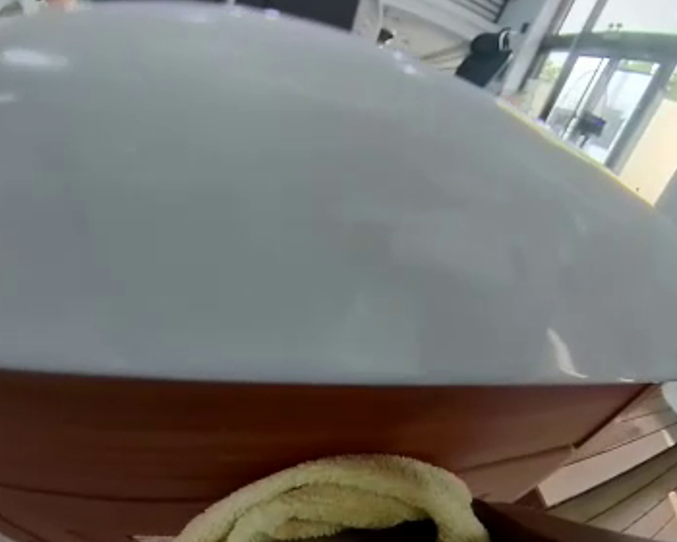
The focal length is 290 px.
In terms of distance to the camera, between the spot at pixel (668,171) and the spot at pixel (614,527) the larger belongs to the spot at pixel (668,171).
In camera coordinates, the spot at pixel (604,484) has a depth of 0.485 meters.
The spot at pixel (629,163) sits 2.043 meters from the camera.
Along the camera's viewing axis, the spot at pixel (656,395) is 0.756 meters out.
